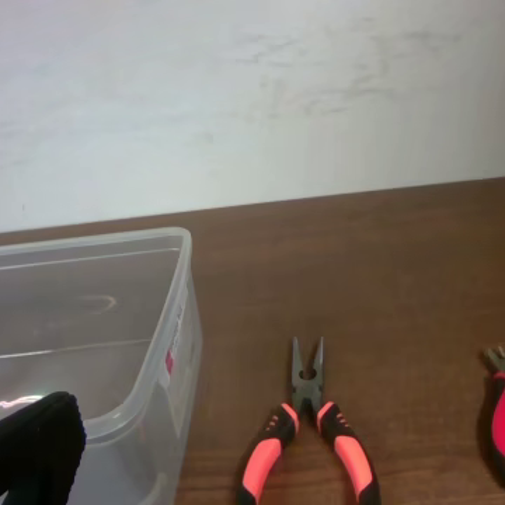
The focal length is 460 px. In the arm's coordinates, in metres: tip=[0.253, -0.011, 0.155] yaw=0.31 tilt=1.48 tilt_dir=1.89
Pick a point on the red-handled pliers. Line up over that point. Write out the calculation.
Red-handled pliers: at (282, 427)
Going straight down, the gripper lands: below the picture
Error right in the picture ~ -0.026 m
Error up in the picture ~ 0.126 m
Picture right, in the arm's axes = (cos(yaw), sin(yaw)) = (cos(0.31), sin(0.31)) = (0.952, 0.305)
Picture up, in the arm's axes = (-sin(yaw), cos(yaw)) = (-0.305, 0.952)
Move = error right * picture right + error up * picture up = -0.026 * (0.952, 0.305) + 0.126 * (-0.305, 0.952) = (-0.063, 0.112) m
Goal = tip + move = (0.253, -0.011) + (-0.063, 0.112) = (0.190, 0.101) m
Distance to move = sqrt((-0.063)**2 + 0.112**2) = 0.129 m
Lined up already (within 0.02 m)? 0.129 >= 0.02, so no
